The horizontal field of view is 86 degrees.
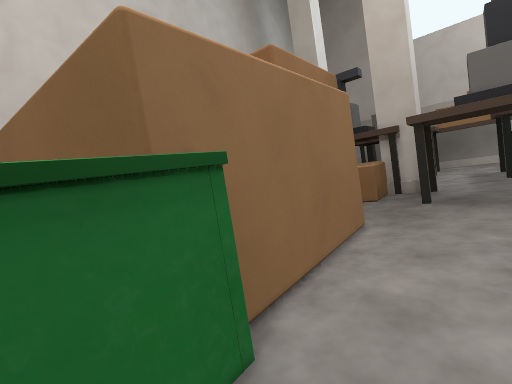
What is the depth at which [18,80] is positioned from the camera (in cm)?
206.4

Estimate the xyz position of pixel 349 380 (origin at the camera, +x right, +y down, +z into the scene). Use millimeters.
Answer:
(192, 386, 558)

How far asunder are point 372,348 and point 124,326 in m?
0.547

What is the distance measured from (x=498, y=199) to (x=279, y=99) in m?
1.837

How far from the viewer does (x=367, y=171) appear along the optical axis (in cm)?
252.4

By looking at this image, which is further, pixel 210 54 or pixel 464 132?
pixel 464 132

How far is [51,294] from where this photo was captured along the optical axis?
357 mm

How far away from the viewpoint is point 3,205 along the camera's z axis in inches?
12.90

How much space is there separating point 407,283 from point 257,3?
17.130 feet

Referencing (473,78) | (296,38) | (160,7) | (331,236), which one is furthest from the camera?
(296,38)

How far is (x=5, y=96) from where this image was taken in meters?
1.998

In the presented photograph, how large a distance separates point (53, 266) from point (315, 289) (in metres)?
0.825

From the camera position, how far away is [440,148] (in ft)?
15.204

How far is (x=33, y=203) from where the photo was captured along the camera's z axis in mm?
350

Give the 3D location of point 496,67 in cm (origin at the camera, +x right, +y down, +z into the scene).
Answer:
(166.2, -86.0, 188.1)

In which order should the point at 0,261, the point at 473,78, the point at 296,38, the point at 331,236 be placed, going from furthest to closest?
1. the point at 296,38
2. the point at 473,78
3. the point at 331,236
4. the point at 0,261

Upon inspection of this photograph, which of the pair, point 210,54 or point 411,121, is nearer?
point 210,54

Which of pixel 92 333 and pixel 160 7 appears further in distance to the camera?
pixel 160 7

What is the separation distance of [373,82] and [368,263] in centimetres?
229.1

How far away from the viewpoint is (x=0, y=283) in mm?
320

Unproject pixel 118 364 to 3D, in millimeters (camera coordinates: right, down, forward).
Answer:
(-210, 263, 416)

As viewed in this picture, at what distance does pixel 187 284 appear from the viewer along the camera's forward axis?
526mm

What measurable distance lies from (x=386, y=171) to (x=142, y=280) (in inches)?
112.78
